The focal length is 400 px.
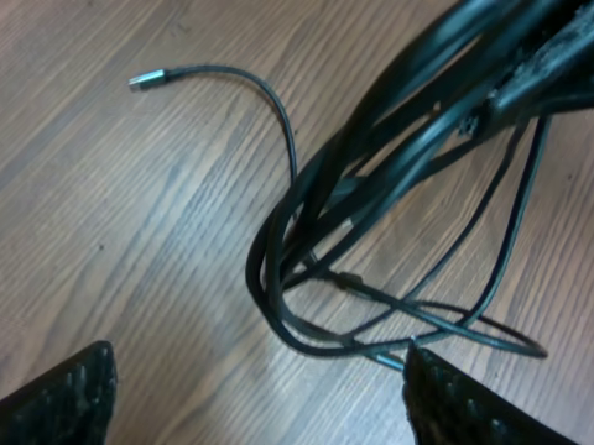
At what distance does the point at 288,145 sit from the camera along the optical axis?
33.3cm

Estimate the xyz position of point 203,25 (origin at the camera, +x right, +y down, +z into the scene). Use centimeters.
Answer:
(-7.9, -16.7, 33.4)

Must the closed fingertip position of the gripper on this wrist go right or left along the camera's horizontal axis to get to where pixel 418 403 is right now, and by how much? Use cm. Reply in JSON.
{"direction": "right", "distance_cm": 3.6}

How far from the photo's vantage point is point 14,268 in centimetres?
27.0

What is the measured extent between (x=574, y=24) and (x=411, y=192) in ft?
0.826

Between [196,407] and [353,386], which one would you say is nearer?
[196,407]

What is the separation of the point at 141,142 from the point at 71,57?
0.089 metres

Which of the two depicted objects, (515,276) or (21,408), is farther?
(515,276)

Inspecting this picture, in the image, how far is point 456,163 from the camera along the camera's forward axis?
36.9 cm

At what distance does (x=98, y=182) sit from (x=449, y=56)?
0.271m

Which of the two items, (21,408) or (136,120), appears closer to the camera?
(21,408)

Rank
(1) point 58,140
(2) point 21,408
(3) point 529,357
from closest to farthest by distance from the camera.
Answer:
(2) point 21,408 → (1) point 58,140 → (3) point 529,357

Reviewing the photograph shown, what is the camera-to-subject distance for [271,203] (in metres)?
0.323

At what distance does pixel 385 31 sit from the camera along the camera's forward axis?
0.375 m

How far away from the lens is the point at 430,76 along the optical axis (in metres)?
0.097

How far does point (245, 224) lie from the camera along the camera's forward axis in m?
0.315

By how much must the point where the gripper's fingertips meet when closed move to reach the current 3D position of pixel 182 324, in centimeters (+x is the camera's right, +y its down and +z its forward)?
(-7.7, 4.2, 19.7)

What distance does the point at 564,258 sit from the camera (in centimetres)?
37.9

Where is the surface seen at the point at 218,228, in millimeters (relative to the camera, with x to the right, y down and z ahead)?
(-61, 4, 310)

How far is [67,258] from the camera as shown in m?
0.280

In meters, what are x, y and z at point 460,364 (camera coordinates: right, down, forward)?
(0.134, 0.116, 0.339)

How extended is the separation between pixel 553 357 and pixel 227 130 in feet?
1.109

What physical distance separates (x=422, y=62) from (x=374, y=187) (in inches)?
1.25

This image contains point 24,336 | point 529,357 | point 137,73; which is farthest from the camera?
point 529,357

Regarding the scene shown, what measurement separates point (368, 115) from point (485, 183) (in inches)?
12.35

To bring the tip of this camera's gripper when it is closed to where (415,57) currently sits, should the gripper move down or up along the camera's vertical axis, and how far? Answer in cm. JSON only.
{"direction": "up", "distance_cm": 7.2}

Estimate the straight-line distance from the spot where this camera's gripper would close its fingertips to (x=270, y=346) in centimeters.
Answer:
21.8
